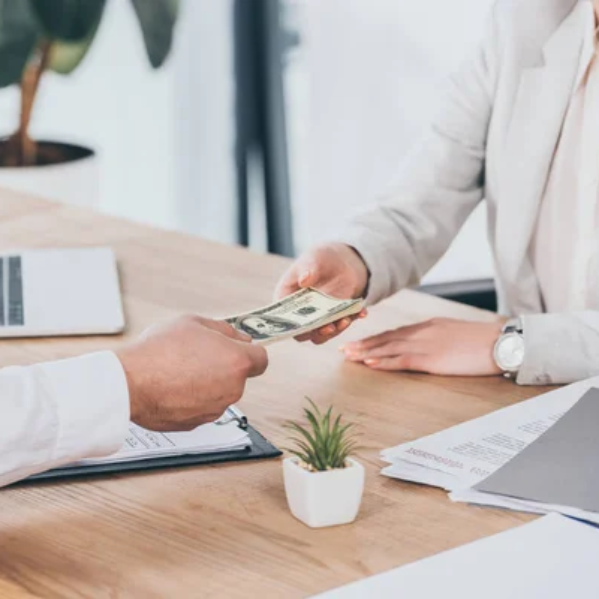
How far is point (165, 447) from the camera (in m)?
2.130
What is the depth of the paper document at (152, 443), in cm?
215.8
